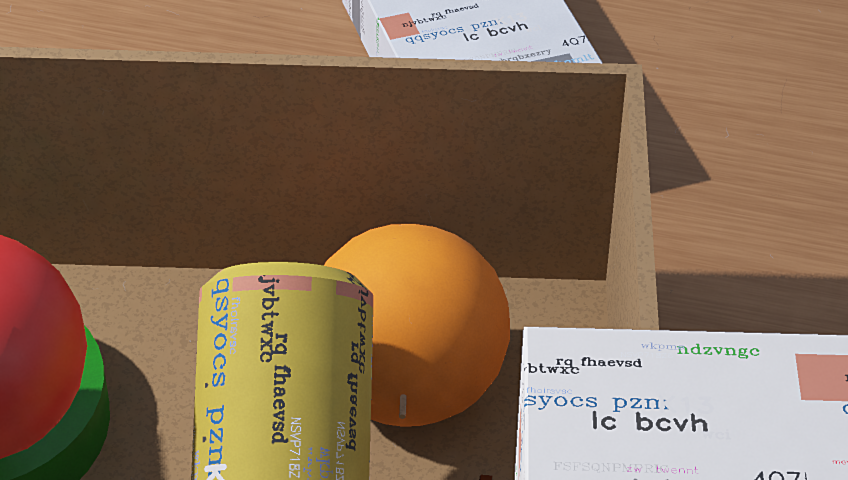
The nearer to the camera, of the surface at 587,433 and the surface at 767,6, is the surface at 587,433.
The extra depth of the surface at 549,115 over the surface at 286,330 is 123 millimeters.
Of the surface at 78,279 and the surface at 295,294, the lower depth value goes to the surface at 295,294.
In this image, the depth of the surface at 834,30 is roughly 1010 millimeters.
